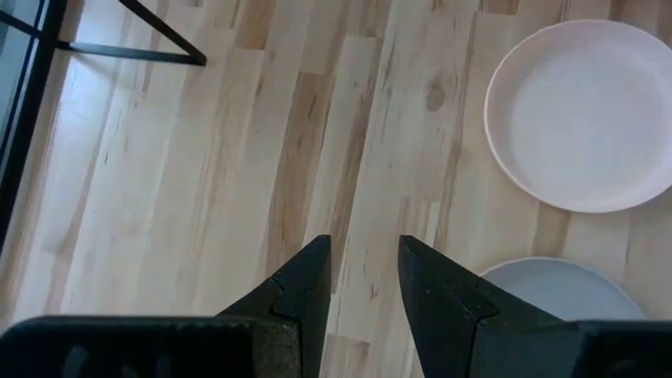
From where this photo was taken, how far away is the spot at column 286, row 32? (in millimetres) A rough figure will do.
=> Approximately 388 mm.
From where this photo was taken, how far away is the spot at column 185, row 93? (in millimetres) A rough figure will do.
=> Approximately 397 mm.
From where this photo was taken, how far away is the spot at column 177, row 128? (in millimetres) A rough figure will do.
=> Approximately 394 mm.
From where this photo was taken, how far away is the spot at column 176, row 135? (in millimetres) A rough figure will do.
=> Approximately 393 mm.
